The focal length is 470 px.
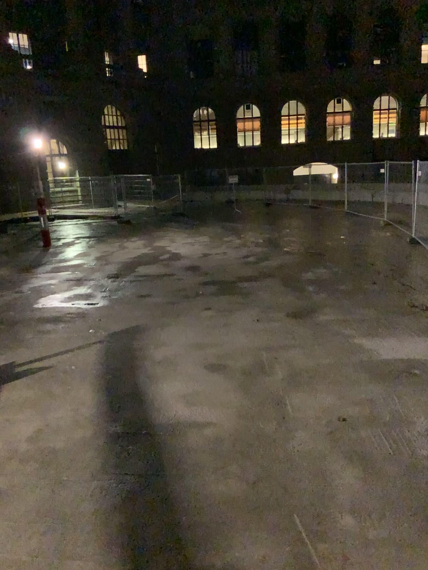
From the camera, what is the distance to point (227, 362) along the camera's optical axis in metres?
4.95

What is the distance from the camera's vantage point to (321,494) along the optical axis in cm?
302

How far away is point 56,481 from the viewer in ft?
10.7

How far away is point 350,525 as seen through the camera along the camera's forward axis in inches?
109

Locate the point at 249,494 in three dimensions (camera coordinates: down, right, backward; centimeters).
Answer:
(139, 24, -305)

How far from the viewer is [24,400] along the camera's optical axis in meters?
4.36

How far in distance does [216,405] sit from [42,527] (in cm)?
168

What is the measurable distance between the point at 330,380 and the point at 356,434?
2.82ft

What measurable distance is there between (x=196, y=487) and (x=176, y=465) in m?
0.28

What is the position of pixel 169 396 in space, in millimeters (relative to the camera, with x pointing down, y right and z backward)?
(1070, -397, -4301)

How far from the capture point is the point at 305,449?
3453mm

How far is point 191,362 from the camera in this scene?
16.3 feet

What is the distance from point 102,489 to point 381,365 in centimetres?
289

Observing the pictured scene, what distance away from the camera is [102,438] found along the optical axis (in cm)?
371

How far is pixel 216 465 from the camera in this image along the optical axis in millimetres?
3332

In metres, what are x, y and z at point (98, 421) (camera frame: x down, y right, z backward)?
(1.19, -0.96, -3.96)
